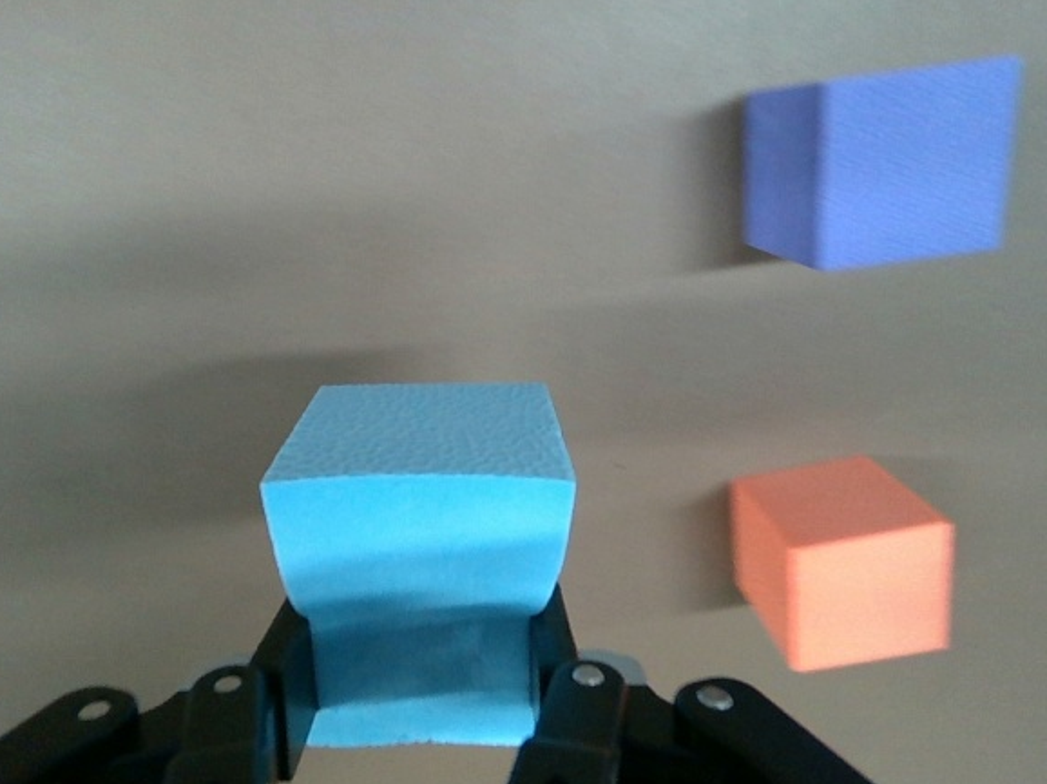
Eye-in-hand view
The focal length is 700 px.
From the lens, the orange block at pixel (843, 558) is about 26.8 centimeters away.
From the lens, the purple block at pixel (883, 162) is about 21.8 centimeters away.
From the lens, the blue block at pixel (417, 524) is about 13.2 centimeters away.
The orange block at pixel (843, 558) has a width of 9.1 centimeters.
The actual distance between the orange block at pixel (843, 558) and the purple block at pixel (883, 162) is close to 14.8 centimeters.
